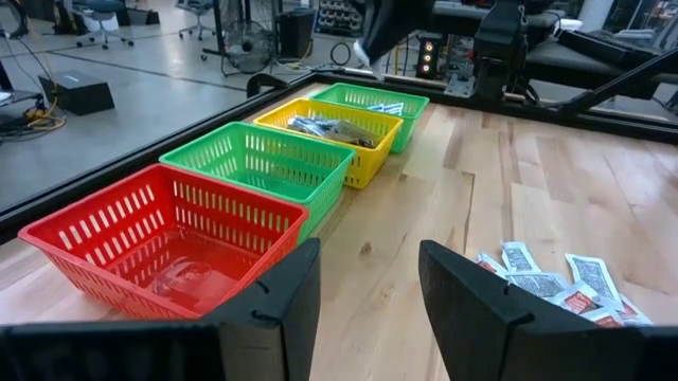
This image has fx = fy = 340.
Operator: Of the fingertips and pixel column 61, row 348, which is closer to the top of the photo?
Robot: The fingertips are closer to the top edge than pixel column 61, row 348.
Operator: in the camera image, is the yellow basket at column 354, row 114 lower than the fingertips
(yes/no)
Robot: No.
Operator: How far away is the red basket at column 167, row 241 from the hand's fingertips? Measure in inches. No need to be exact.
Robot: The gap is 10 inches.
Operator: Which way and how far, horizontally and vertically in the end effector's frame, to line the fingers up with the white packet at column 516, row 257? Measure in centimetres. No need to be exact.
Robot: You'd move 16 centimetres right and 11 centimetres down.
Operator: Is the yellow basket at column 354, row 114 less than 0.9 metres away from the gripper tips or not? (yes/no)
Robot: yes
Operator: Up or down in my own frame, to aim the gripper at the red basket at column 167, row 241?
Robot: Move down.
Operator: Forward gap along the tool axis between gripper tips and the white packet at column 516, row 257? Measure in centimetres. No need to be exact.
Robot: Approximately 19 centimetres.
